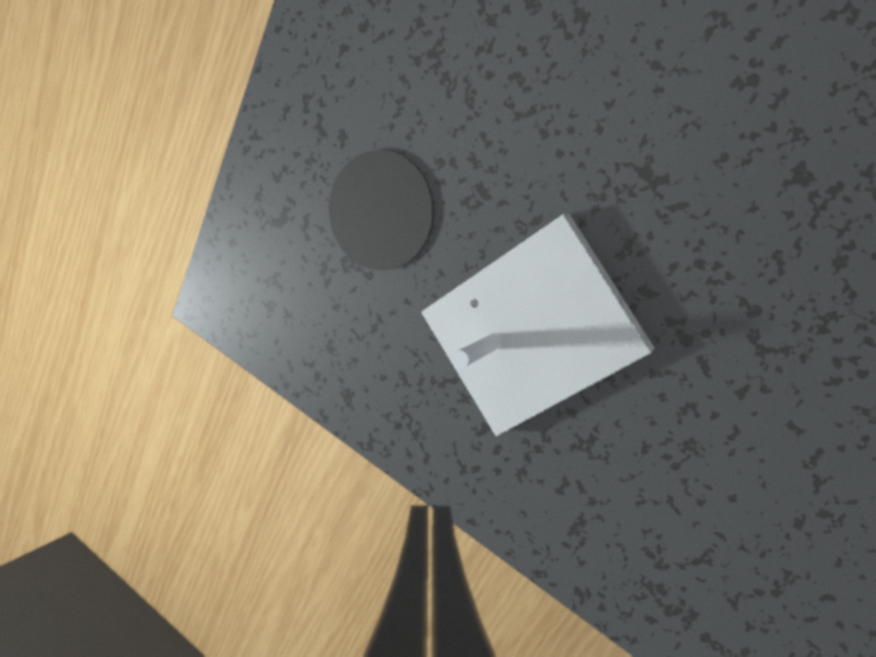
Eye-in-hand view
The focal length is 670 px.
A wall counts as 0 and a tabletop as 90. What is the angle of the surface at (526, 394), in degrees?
90°

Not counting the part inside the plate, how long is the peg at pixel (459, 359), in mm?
59mm

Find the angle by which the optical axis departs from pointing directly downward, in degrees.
27°

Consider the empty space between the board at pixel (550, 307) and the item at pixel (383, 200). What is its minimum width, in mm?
37mm

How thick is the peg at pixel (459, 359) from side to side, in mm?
11mm

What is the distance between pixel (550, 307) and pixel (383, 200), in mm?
144mm

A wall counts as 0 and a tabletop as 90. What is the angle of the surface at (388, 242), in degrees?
90°

